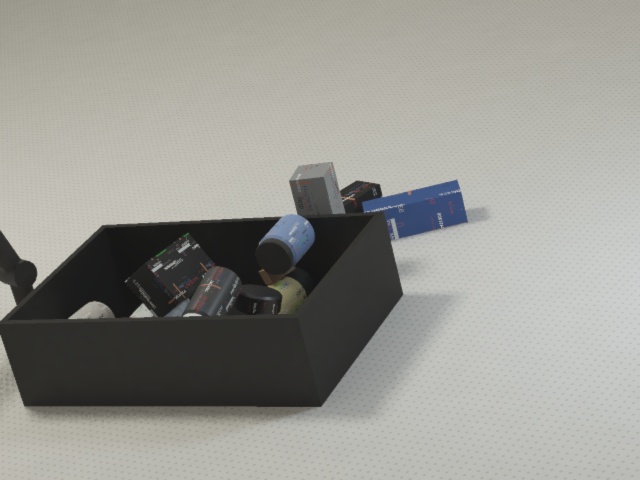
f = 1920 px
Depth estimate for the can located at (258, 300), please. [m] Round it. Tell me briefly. It's 3.4 m away.
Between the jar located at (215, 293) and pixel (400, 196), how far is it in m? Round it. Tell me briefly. Best guess: 0.6 m.
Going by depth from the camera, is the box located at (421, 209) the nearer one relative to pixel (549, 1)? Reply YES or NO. YES
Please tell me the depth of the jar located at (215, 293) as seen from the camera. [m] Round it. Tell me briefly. I'd estimate 3.3 m.
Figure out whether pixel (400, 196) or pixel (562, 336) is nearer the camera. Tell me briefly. Pixel (562, 336) is closest.
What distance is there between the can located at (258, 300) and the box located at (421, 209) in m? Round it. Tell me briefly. I'd say 0.5 m.
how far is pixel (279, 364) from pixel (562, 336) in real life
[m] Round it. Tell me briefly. About 0.5 m, straight-line.
